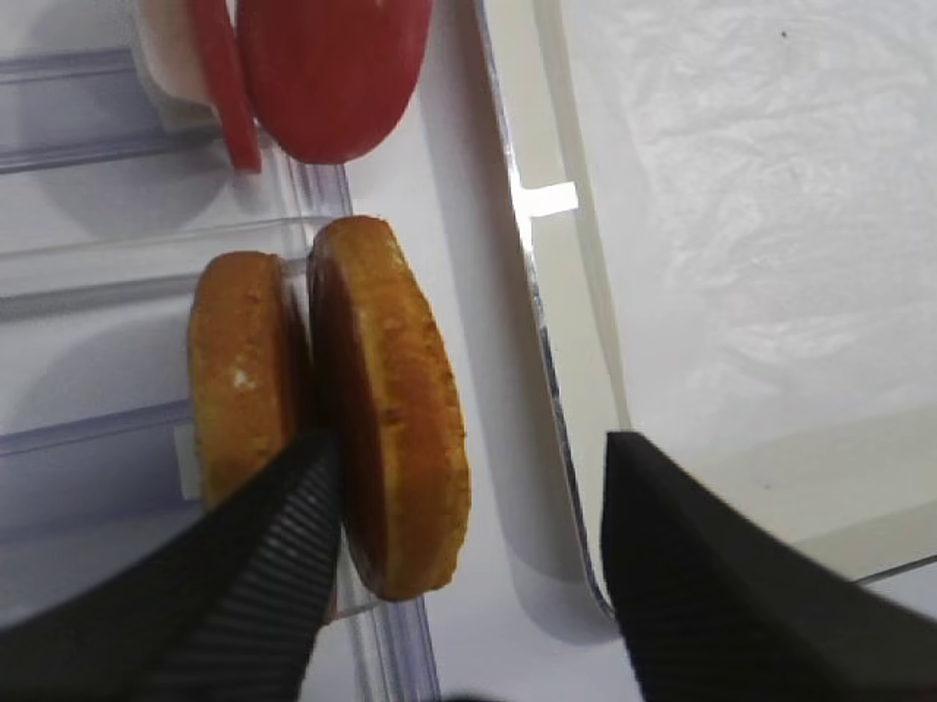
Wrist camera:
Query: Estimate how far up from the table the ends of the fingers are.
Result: Roughly 13.3 centimetres.
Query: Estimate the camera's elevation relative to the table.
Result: Roughly 25.3 centimetres.
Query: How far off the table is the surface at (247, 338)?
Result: Roughly 10.2 centimetres.
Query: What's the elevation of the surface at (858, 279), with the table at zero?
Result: Roughly 0.0 centimetres.
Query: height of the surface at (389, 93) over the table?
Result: Roughly 6.0 centimetres.
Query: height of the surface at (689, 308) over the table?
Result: Roughly 0.0 centimetres.
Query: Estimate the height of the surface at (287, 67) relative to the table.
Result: Roughly 4.3 centimetres.
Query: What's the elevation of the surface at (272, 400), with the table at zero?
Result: Roughly 10.6 centimetres.
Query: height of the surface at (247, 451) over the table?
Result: Roughly 10.9 centimetres.
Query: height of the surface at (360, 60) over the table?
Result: Roughly 6.0 centimetres.
